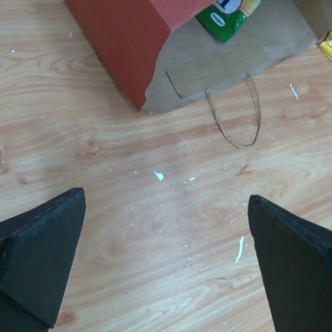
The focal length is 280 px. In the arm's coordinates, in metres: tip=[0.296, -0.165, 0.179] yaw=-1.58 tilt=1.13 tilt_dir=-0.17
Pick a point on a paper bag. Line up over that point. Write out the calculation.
Paper bag: at (119, 31)
Going straight down, the gripper lands at: (117, 212)
Offset right in the image ≈ -0.023 m
Offset up in the image ≈ 0.144 m
Image right, in the arm's axes = (cos(yaw), sin(yaw)) = (cos(-1.58), sin(-1.58)) = (-0.009, -1.000)
Image up, in the arm's axes = (-sin(yaw), cos(yaw)) = (1.000, -0.009)
Move = offset right × image right + offset up × image up = -0.023 × (-0.009, -1.000) + 0.144 × (1.000, -0.009) = (0.144, 0.022) m
Goal = tip + move = (0.296, -0.165) + (0.144, 0.022) = (0.440, -0.143) m
Distance to move = √(0.144² + 0.022²) = 0.146 m
Lined up already (within 0.02 m)? 0.146 ≥ 0.02, so no
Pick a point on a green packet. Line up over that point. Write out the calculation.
Green packet: at (223, 10)
Going straight down, the gripper lands at: (117, 212)
Offset right in the image ≈ 0.122 m
Offset up in the image ≈ 0.273 m
Image right, in the arm's axes = (cos(yaw), sin(yaw)) = (cos(-1.58), sin(-1.58)) = (-0.009, -1.000)
Image up, in the arm's axes = (-sin(yaw), cos(yaw)) = (1.000, -0.009)
Move = offset right × image right + offset up × image up = 0.122 × (-0.009, -1.000) + 0.273 × (1.000, -0.009) = (0.272, -0.124) m
Goal = tip + move = (0.296, -0.165) + (0.272, -0.124) = (0.568, -0.289) m
Distance to move = √(0.272² + (-0.124)²) = 0.299 m
Lined up already (within 0.02 m)? 0.299 ≥ 0.02, so no
